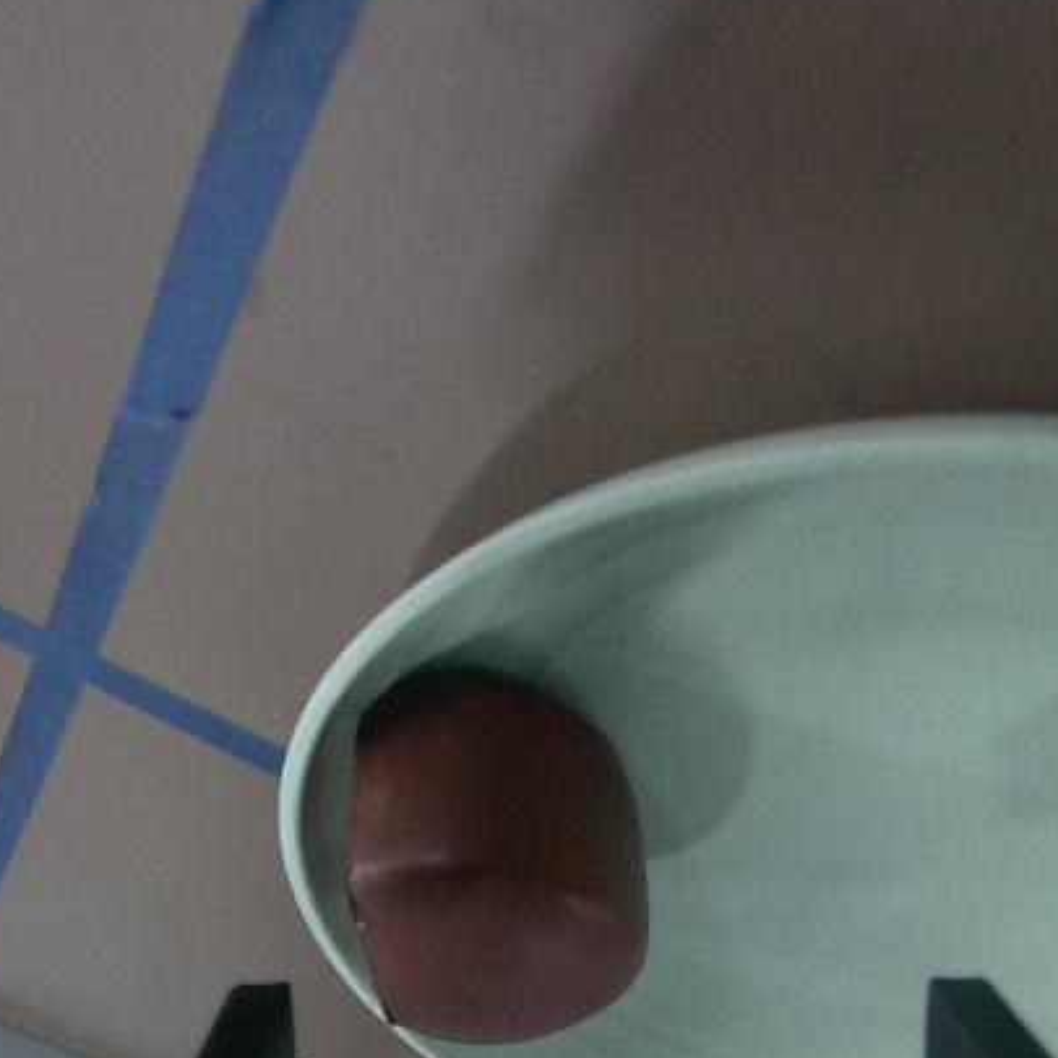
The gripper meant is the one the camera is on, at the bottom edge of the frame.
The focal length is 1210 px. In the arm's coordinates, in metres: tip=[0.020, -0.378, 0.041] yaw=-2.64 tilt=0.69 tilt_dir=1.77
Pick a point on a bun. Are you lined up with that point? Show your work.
Bun: at (499, 861)
Where the gripper would land if lowered vertically: (616, 958)
Error right in the picture ≈ -0.016 m
Error up in the picture ≈ 0.021 m
Picture right, in the arm's axes = (cos(yaw), sin(yaw)) = (cos(-2.64), sin(-2.64)) = (-0.877, -0.481)
Picture up, in the arm's axes = (-sin(yaw), cos(yaw)) = (0.481, -0.877)
Move = error right * picture right + error up * picture up = -0.016 * (-0.877, -0.481) + 0.021 * (0.481, -0.877) = (0.024, -0.011) m
Target = tip + move = (0.020, -0.378) + (0.024, -0.011) = (0.044, -0.389) m
Distance to move = sqrt(0.024^2 + (-0.011)^2) = 0.026 m
Lined up (within 0.02 m)? 0.026 >= 0.02, so no
